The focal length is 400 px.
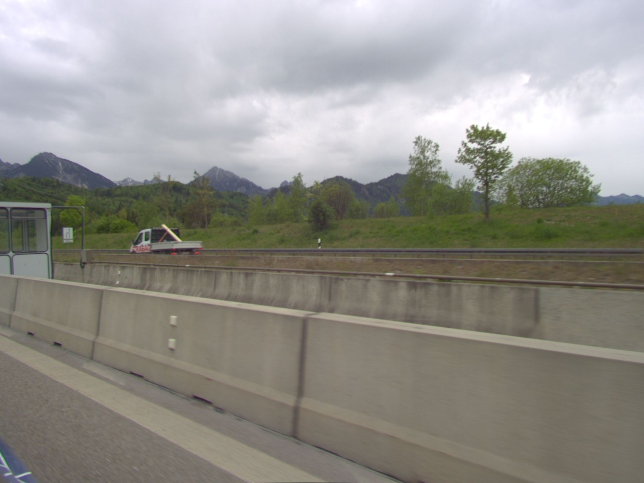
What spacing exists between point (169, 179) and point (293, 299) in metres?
46.2

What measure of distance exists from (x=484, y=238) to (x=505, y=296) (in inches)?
837

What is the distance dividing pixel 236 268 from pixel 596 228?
72.9 ft

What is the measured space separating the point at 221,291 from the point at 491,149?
24185mm

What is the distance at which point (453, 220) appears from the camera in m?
30.3

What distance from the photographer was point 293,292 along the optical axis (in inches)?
321

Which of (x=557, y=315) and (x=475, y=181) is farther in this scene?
(x=475, y=181)

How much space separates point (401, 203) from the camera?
135 feet

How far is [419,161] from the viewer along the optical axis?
3973 cm

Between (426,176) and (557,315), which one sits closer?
(557,315)

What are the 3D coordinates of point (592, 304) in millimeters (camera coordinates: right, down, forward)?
(3411, 770, 5198)

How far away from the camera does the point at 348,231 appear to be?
1343 inches

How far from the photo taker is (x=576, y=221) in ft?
82.5

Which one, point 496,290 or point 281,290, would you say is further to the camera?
point 281,290

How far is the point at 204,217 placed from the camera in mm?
55655

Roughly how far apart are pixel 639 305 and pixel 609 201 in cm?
2775

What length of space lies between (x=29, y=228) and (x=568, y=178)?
1474 inches

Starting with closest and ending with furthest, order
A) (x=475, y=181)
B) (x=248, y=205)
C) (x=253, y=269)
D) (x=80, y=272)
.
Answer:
(x=253, y=269)
(x=80, y=272)
(x=475, y=181)
(x=248, y=205)

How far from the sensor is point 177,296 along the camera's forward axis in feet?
34.1

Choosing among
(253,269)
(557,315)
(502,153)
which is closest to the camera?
(557,315)

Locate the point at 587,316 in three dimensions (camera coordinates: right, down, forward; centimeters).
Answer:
(336, 92, 520)

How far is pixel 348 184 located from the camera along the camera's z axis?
136 ft

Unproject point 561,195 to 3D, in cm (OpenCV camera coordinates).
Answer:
(1918, -362, 3288)
